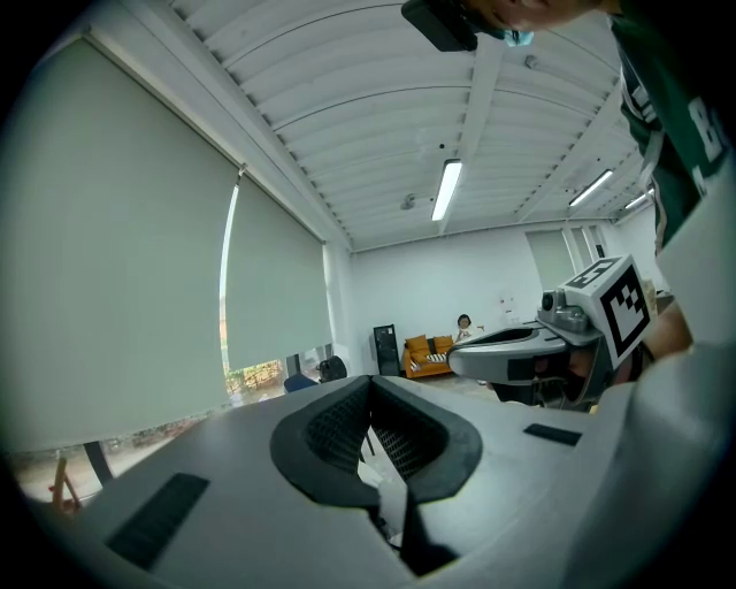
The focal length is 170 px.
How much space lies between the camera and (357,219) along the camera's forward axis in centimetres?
317.0

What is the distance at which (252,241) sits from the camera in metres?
1.38

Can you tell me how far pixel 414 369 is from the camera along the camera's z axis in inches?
113.82

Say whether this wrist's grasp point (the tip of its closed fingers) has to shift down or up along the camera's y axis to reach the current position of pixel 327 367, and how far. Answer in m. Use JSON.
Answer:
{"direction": "down", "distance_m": 1.071}

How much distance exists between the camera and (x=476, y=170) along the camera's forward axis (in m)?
2.12

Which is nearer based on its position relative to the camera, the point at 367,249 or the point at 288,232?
the point at 288,232

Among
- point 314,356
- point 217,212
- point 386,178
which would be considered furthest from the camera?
point 314,356

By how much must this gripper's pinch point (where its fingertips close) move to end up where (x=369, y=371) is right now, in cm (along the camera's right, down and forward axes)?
(1.9, 176.3, 352.0)

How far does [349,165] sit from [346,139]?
37.2 cm

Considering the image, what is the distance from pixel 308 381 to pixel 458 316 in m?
3.26

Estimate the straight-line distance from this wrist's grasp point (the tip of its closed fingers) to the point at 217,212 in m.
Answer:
1.59

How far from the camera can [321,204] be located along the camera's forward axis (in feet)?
7.79

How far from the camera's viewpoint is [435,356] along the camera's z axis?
306.1 centimetres

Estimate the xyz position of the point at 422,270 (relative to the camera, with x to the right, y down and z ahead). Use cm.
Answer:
(124.0, -42.3, 385.9)

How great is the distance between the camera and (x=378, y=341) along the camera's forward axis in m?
3.40

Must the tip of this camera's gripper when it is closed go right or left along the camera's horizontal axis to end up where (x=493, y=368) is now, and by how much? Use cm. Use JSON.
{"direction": "right", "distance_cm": 9.8}

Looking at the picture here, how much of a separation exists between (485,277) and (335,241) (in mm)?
3396

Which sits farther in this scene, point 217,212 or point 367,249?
point 367,249

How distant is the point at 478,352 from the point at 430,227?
13.879 feet

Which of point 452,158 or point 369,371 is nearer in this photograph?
point 452,158

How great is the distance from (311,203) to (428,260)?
2809mm

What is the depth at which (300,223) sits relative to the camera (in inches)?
92.51

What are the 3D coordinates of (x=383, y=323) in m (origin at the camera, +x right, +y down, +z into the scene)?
(0.335, 0.772, 3.808)

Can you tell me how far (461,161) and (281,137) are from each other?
1.94m

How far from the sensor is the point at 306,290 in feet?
7.37

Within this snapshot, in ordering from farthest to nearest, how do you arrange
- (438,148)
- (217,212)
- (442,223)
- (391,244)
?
(391,244) > (442,223) > (438,148) > (217,212)

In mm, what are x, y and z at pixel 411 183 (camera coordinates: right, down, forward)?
(647, -1611, 2358)
